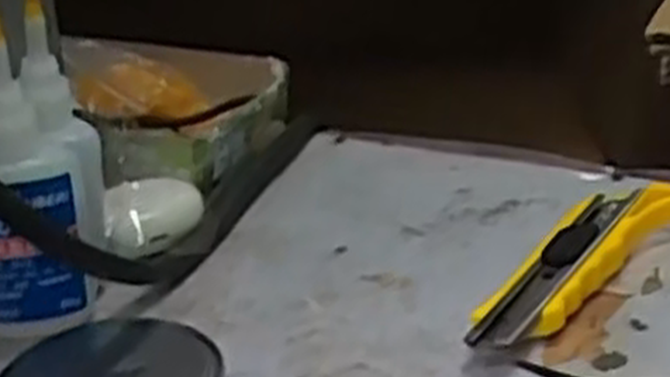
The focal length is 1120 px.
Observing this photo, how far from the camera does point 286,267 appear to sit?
0.515 metres

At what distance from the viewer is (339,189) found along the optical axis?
0.585 meters

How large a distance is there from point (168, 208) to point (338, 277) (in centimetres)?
8.9

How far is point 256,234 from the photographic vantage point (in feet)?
1.800

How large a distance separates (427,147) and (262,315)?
0.631 ft

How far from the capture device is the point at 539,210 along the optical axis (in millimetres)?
556

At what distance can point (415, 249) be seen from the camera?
1.728 ft

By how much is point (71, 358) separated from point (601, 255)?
0.720ft

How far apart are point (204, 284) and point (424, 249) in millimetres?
102

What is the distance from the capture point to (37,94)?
1.497ft

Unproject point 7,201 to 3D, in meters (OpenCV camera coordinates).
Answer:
(-0.123, 0.005, 0.437)

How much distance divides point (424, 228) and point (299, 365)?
128 mm

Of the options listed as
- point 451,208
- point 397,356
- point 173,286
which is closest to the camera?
point 397,356

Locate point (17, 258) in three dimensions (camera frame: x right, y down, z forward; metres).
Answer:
(-0.124, 0.027, 0.454)

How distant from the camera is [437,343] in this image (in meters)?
0.447

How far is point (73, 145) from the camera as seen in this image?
463mm

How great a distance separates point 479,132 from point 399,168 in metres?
1.199

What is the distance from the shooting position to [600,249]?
474 millimetres

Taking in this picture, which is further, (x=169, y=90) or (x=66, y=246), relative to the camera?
(x=169, y=90)

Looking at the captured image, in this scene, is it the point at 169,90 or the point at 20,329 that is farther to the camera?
the point at 169,90

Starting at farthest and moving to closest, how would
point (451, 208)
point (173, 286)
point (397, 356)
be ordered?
1. point (451, 208)
2. point (173, 286)
3. point (397, 356)

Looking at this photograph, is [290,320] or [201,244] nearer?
[290,320]

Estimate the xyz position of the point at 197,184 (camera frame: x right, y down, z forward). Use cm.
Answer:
(-6.5, -0.2, 54.7)
